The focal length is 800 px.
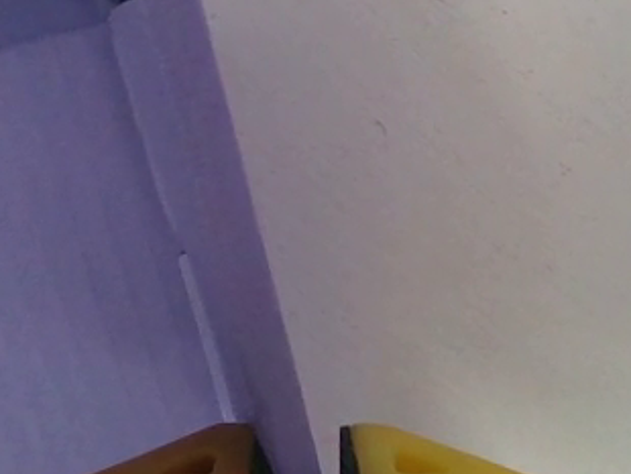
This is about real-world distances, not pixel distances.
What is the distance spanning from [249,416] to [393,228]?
0.04 m

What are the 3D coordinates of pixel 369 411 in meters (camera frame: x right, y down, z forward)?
(0.008, 0.025, 0.117)

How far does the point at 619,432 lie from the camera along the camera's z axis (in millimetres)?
118

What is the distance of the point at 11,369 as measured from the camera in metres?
0.12

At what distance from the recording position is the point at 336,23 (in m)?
0.10

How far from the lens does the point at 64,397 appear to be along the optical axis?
0.12m

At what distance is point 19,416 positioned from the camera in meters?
0.12

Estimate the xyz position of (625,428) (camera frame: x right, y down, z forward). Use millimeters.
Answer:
(45, 28, 118)

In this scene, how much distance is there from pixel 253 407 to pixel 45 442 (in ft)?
0.16

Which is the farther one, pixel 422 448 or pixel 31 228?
pixel 31 228

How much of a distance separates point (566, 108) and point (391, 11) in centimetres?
2.7

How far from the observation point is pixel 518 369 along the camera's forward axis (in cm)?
11.5

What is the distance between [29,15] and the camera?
0.10 meters

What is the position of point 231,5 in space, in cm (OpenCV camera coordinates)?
(-1.1, -3.0, 10.1)

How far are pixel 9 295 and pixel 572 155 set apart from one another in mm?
81

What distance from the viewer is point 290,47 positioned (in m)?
0.10

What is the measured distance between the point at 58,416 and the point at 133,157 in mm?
40

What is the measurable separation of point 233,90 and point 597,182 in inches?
2.00

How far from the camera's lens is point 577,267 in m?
0.11

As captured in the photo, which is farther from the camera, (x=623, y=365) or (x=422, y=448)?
(x=623, y=365)
